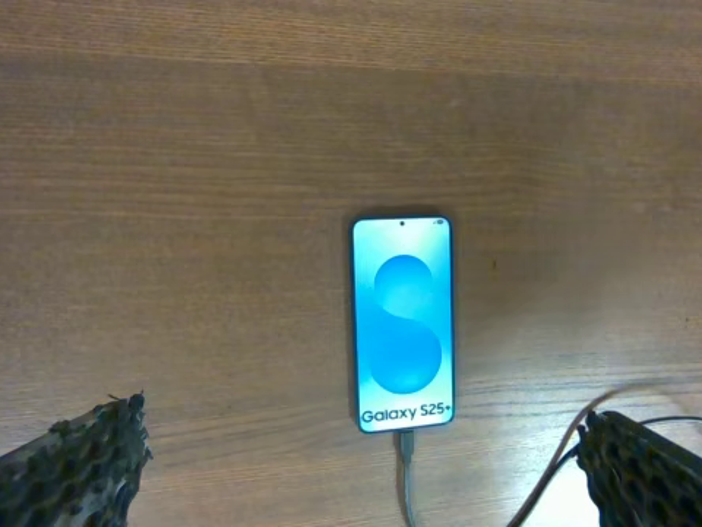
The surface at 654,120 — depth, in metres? about 0.381 m
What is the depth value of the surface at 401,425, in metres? about 0.351 m
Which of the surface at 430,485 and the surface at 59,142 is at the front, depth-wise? the surface at 59,142
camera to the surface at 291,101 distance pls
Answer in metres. about 0.329 m
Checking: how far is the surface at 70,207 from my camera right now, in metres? about 0.310 m
